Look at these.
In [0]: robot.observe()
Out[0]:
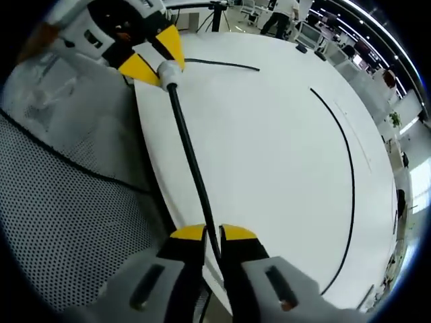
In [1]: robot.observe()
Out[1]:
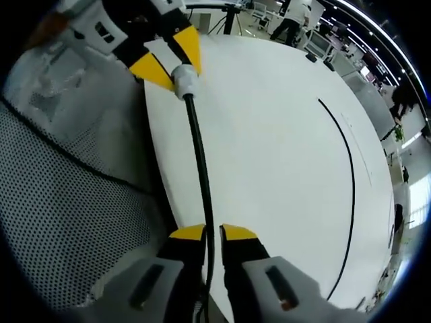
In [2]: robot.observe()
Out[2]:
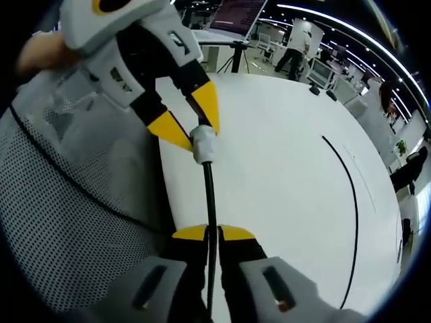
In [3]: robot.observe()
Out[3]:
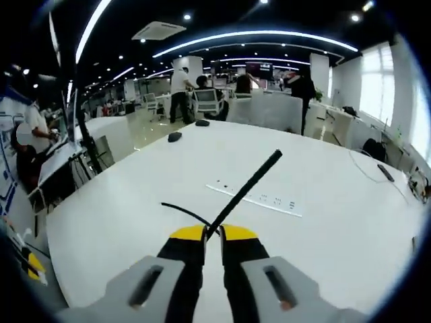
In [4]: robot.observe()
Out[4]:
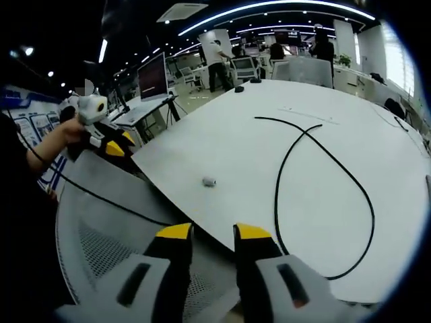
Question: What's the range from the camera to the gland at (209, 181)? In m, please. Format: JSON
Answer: {"result_m": 0.362}

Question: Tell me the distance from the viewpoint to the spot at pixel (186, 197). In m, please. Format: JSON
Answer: {"result_m": 0.352}

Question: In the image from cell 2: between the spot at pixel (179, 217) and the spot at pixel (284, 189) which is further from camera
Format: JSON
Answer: {"result": "spot at pixel (284, 189)"}

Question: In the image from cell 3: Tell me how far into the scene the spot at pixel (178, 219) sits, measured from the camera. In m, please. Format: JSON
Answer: {"result_m": 0.317}

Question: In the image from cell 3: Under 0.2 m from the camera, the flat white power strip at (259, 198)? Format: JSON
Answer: {"result": false}

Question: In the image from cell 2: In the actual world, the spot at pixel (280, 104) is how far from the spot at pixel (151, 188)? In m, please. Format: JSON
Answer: {"result_m": 0.440}

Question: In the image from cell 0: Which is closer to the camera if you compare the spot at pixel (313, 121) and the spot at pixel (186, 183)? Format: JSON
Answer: {"result": "spot at pixel (186, 183)"}

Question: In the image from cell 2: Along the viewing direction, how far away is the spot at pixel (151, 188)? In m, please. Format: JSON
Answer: {"result_m": 0.212}

